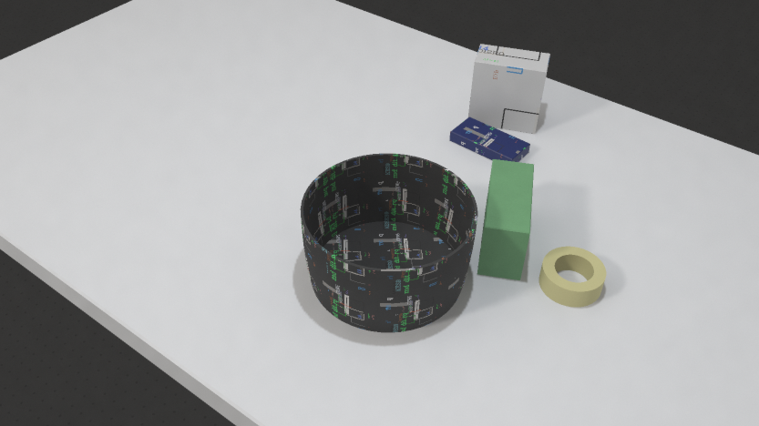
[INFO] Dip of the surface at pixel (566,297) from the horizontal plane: 90°
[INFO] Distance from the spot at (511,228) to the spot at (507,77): 217 millimeters
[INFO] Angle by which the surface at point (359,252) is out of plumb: 90°
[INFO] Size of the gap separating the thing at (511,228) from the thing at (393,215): 8 millimeters
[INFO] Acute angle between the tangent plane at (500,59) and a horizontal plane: 1°
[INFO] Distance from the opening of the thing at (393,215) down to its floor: 73 millimeters
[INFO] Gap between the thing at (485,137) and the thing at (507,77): 4 millimeters
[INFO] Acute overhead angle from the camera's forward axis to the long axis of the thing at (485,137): 52°
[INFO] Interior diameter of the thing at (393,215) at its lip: 134 millimeters
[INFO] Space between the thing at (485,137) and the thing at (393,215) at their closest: 122 millimeters
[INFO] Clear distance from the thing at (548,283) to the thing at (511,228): 15 millimeters
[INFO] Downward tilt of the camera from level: 42°
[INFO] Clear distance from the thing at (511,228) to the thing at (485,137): 60 millimeters
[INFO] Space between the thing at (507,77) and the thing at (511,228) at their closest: 125 millimeters
